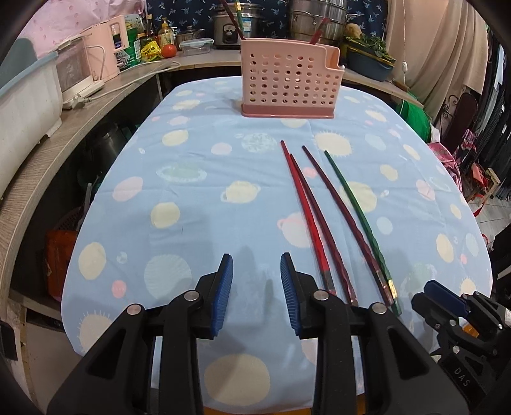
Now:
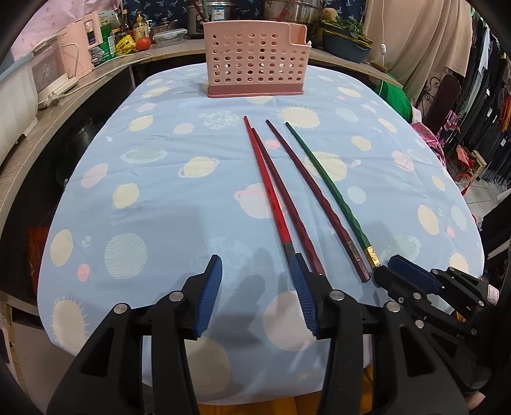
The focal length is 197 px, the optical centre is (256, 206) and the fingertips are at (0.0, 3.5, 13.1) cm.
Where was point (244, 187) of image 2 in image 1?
[286, 215]
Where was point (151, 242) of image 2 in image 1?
[195, 266]
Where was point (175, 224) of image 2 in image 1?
[220, 250]
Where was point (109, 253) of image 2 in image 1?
[148, 273]
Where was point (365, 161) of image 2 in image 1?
[393, 191]
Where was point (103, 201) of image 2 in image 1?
[139, 218]
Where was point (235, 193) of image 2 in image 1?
[278, 222]
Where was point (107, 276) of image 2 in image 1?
[146, 295]
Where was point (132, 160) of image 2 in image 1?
[169, 177]
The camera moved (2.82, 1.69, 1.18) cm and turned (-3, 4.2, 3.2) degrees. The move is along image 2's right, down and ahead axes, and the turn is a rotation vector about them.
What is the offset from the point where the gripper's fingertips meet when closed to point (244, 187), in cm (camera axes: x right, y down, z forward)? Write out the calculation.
Same point in image 1: (286, 215)
Lens distortion: small
Corrected for the turn = (286, 215) rotated by (3, -4.2, -3.2) degrees = (272, 203)
Shift in x = 272 - 244 = 28 px
Pixels from centre = 272 - 256 = 16 px
Depth = (focal length · move right - pixels from centre · move ahead) / shift = (197 · 2.82 - 16 · 1.18) / 28 = (555.54 - 18.88) / 28 = 536.66 / 28 = 19.2 cm
Right of the camera = (x - centre x) · depth / focal length = (244 - 256) · 19.2 / 197 = -1.2 cm
Down from the camera = (y - centre y) · depth / focal length = (187 - 206) · 19.2 / 197 = -1.9 cm
From the fingertips = (right, down, depth) - fingertips = (-1.2, -1.9, 19.2) - (0.0, 3.5, 13.1) = (-1.2, -5.4, 6.1) cm
Between the fingers? no
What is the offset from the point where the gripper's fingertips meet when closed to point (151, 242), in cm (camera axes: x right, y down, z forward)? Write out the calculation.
Same point in image 1: (195, 266)
Lens distortion: too large to triangulate
Estimated depth ≈ 15.5 cm
Right of the camera ≈ -9.3 cm
Down from the camera ≈ 3.2 cm
From the fingertips = (right, down, depth) - fingertips = (-9.3, 3.2, 15.5) - (0.0, 3.5, 13.1) = (-9.3, -0.3, 2.4) cm
Between the fingers? no
